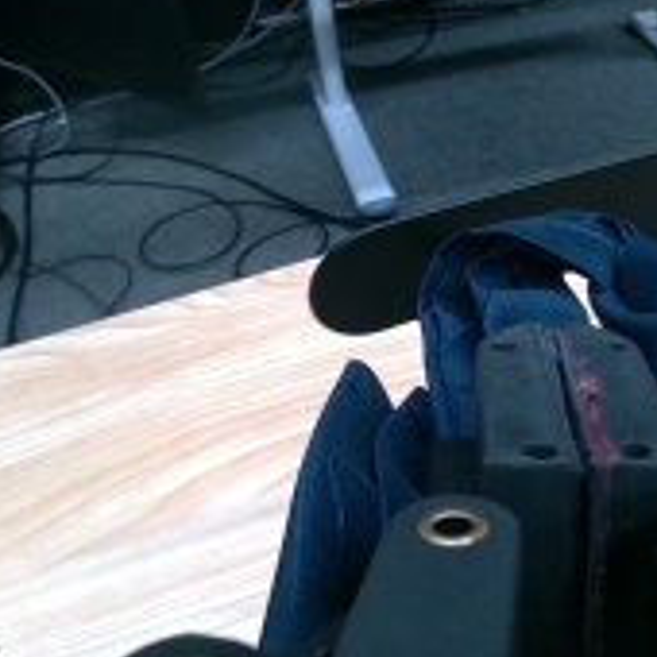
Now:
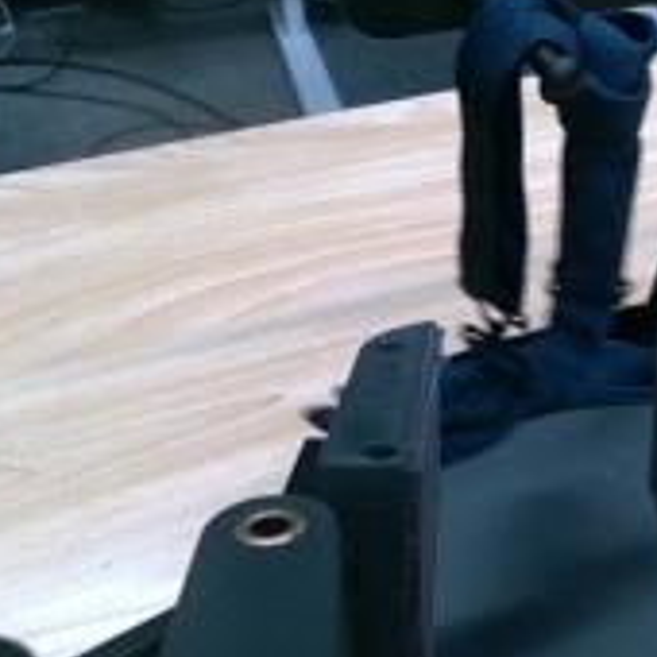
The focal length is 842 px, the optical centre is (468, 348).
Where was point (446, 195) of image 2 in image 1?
hidden
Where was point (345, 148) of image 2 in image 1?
hidden
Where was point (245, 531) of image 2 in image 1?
on the gripper
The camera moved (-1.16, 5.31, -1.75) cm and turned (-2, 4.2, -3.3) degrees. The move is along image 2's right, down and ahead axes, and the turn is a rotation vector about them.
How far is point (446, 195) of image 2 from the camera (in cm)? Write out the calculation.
Same point in image 1: hidden, so can't triangulate
Depth ≈ 41.5 cm
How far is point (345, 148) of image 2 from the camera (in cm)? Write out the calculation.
Same point in image 1: hidden, so can't triangulate
Depth ≈ 43.4 cm
